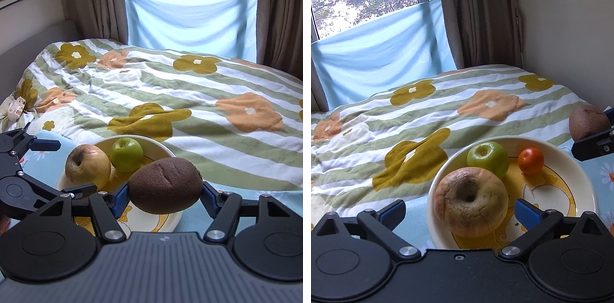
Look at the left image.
(1) Estimate the distance between the camera and the green apple @ (x=127, y=157). [cm] A rough figure will do. Use a full sentence.
Solution: By my estimate, the green apple @ (x=127, y=157) is 25 centimeters from the camera.
(2) distance the cream plate @ (x=160, y=147) and the green apple @ (x=127, y=157)
[cm] A rough figure will do. Use a full sentence.
Solution: Taking depth into account, the cream plate @ (x=160, y=147) and the green apple @ (x=127, y=157) are 6 centimeters apart.
(3) How far is the spot at (x=139, y=84) away from the large blotchy yellow-red apple @ (x=87, y=166), in cm? A rough figure will do. Use a full sentence.
Solution: Measured in 3D, the distance from the spot at (x=139, y=84) to the large blotchy yellow-red apple @ (x=87, y=166) is 71 centimeters.
(4) Camera distance of the brown kiwi @ (x=165, y=186), in cm? A rough figure will do. Use a full sentence.
Solution: The image puts the brown kiwi @ (x=165, y=186) at a depth of 12 centimeters.
